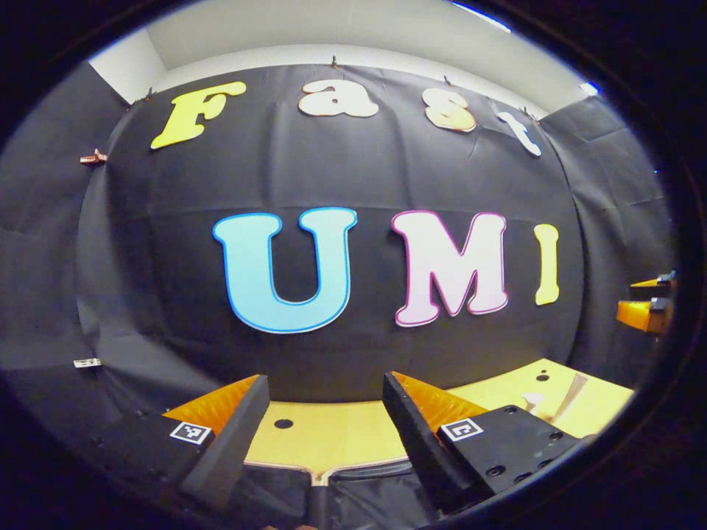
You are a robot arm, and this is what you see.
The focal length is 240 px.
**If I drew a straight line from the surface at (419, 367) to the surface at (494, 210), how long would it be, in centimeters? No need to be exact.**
55 cm.

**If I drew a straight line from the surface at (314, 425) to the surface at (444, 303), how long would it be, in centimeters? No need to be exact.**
52 cm.

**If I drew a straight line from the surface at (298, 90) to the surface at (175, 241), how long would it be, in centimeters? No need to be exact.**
62 cm.

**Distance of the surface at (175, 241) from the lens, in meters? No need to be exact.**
0.49 m.

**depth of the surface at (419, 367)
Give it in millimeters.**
597 mm.

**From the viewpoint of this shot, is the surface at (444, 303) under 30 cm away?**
No.

